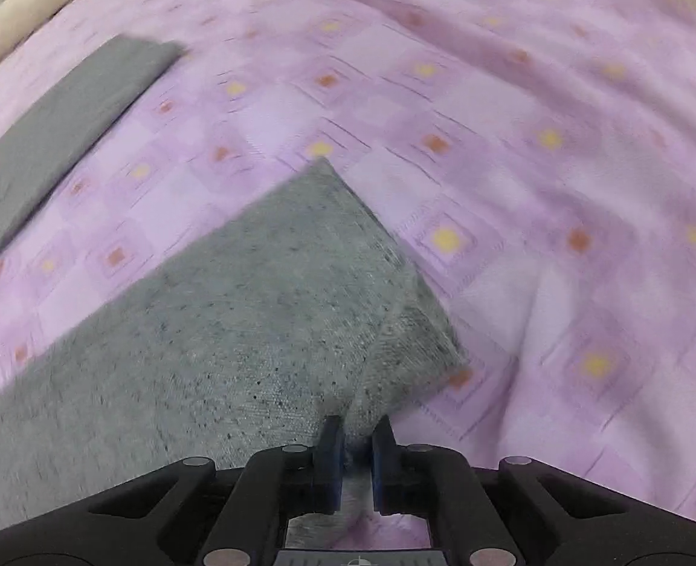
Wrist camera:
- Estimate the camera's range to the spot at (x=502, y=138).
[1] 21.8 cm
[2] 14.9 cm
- 1
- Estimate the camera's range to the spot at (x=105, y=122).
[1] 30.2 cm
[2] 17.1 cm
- 1
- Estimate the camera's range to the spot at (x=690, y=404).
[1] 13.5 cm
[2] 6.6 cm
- 1
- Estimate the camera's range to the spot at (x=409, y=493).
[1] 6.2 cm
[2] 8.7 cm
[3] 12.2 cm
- 2
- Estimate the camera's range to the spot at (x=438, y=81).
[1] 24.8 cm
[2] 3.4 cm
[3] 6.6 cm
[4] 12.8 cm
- 1
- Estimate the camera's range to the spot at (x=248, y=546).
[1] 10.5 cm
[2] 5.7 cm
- 2
